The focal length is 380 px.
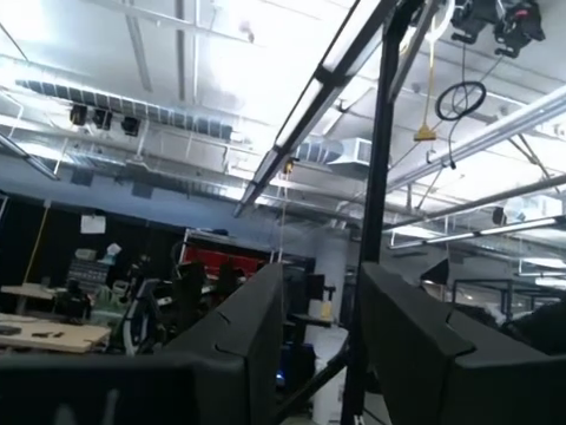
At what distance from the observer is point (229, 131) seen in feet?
14.025

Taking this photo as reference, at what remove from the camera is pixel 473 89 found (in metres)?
3.086

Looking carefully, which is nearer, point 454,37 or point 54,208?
point 454,37

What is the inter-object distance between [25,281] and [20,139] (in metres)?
1.884

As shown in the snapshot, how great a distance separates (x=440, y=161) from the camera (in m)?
3.536

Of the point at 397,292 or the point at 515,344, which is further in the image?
the point at 397,292

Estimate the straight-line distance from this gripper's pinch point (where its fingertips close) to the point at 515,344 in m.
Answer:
0.054

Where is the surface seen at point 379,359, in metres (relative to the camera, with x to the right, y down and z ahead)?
(0.023, 0.035, 0.089)

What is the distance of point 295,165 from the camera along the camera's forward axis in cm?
513.9

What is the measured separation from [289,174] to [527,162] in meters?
2.751

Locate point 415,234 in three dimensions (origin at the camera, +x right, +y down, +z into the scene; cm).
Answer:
(189.0, 31.1, 540.4)

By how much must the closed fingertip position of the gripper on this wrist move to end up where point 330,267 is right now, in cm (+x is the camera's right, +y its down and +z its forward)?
(64.7, 73.5, 514.1)

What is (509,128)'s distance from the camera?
2.835 metres

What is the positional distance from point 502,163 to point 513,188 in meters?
0.304

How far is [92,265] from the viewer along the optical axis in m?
4.267

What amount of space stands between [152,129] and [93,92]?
90.9 centimetres

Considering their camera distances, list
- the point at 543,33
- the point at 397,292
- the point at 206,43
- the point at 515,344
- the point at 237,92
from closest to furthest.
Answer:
the point at 515,344 < the point at 397,292 < the point at 543,33 < the point at 206,43 < the point at 237,92

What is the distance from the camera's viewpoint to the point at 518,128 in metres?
2.784

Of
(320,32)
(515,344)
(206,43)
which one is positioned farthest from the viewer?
(206,43)

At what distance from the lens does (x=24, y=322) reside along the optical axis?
2093mm

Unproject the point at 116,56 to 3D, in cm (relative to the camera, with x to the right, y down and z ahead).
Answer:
(-157.5, -147.6, 361.7)

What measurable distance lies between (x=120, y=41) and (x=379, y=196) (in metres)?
3.409

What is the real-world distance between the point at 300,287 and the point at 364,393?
4111mm

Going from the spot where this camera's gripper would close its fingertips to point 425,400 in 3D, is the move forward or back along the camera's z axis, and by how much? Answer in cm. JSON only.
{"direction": "back", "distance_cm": 4.2}

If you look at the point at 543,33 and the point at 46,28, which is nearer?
the point at 543,33

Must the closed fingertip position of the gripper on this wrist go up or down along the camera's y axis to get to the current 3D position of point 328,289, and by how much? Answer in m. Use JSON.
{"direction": "down", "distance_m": 0.909}

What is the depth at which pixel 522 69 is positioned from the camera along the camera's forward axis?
111.01 inches
